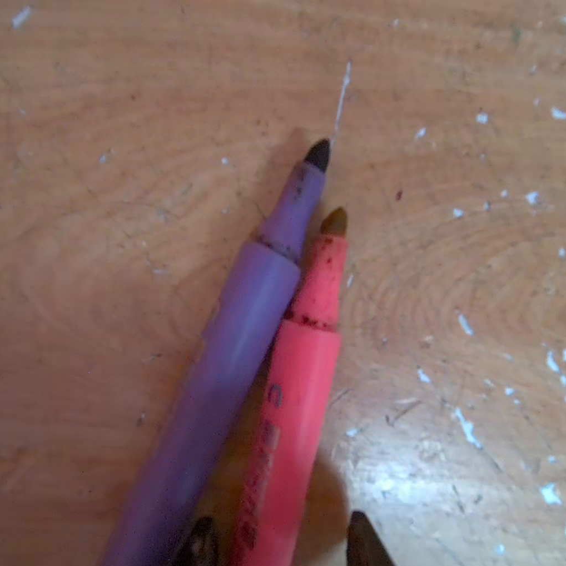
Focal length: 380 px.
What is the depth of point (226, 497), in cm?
9.8
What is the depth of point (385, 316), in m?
0.097
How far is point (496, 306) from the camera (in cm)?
10.0
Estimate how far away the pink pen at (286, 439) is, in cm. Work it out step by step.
Actual span ≈ 1.4 cm
Edge pixels: (256, 433), (318, 447)
Span in pixels = √((318 - 256)² + (447 - 433)²) = 64 px
Distance from the camera = focal length · actual span / span in pixels = 380 · 1.4 / 64 = 8.3 cm
